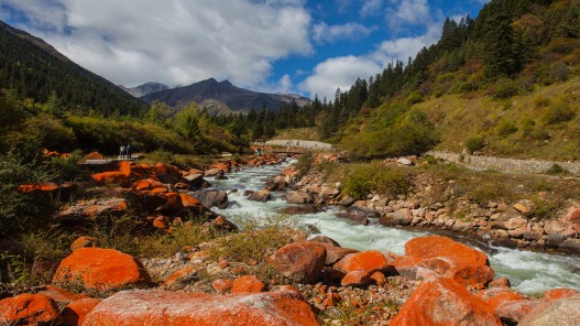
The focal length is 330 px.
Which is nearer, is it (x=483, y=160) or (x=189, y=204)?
(x=189, y=204)

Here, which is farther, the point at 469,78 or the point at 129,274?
the point at 469,78

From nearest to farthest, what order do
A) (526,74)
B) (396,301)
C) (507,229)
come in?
(396,301), (507,229), (526,74)

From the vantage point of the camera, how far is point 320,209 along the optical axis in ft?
56.9

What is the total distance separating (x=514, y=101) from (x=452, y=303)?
136ft

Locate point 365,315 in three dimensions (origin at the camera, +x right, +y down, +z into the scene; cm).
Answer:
(128, 249, 513)

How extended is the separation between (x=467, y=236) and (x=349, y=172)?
8947mm

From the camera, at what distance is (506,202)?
43.3 feet

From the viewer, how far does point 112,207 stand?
1020 centimetres

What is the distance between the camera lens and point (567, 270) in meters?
8.51

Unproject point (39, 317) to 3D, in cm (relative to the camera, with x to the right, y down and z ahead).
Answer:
(-250, 159, 375)

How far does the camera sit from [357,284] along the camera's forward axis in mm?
6271

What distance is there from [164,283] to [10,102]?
25184 millimetres

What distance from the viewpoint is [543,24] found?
167 ft

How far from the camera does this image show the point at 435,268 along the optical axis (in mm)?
6948

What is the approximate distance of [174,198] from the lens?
12.4 metres

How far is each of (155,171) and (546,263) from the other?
66.4 feet

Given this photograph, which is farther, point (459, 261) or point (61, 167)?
point (61, 167)

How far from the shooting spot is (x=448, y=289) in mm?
4155

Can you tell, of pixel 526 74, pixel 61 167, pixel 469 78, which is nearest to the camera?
pixel 61 167

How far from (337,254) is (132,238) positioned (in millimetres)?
5410

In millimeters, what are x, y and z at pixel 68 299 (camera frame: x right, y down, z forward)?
(-2733, 1737, 4609)

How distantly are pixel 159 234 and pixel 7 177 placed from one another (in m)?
3.56
